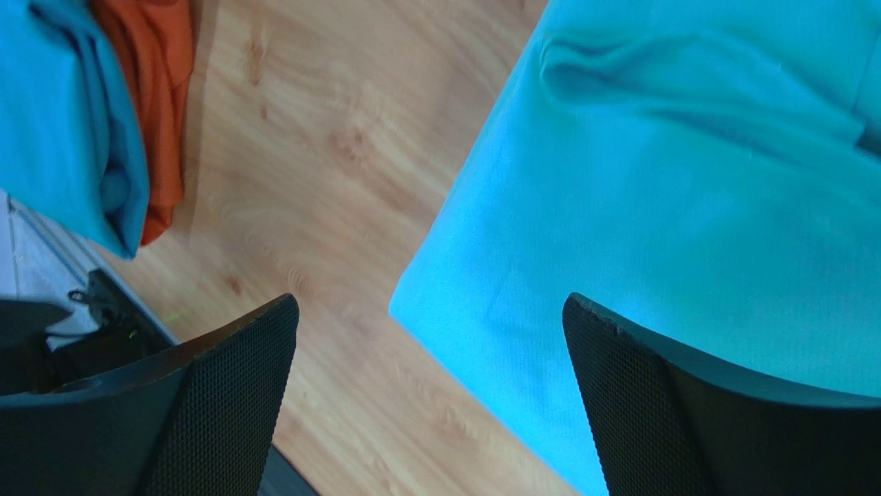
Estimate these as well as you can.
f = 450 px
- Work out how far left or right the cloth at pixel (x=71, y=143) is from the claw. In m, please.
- left 0.226m
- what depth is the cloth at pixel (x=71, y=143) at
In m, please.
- 0.273m
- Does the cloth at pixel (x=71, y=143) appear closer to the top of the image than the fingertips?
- yes
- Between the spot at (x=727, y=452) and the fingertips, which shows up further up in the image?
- the fingertips
